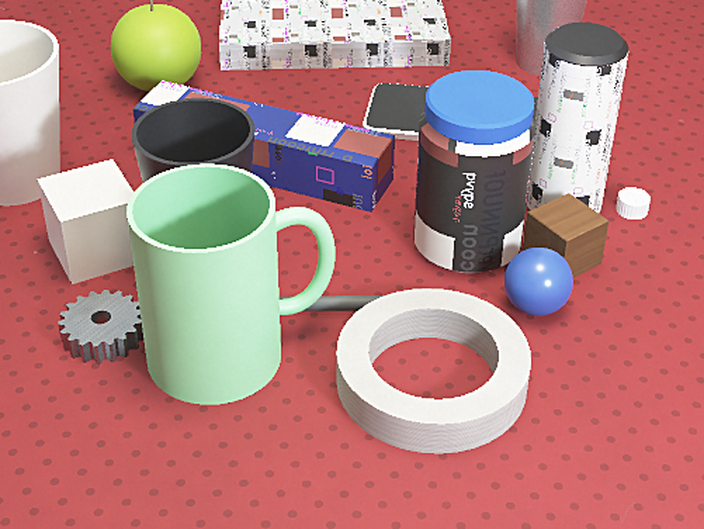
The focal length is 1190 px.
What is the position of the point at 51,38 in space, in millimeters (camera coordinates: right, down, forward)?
(-205, -154, 811)

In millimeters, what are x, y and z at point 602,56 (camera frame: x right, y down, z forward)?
(156, -129, 740)

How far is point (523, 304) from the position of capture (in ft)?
2.412

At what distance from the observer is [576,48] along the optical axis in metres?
0.748

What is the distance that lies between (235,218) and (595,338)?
234mm

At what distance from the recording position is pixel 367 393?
667mm

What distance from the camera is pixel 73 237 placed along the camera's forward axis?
2.468 ft

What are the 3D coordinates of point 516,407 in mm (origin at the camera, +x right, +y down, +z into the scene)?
(93, 81, 675)

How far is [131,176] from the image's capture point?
34.12 inches

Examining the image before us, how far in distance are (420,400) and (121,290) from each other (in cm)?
22.3

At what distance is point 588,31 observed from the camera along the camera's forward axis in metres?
0.765

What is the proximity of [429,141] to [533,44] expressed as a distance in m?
0.272

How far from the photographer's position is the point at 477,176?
2.390 ft

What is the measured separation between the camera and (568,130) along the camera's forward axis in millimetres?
772

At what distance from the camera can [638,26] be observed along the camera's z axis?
105.0 cm

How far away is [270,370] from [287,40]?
1.203ft
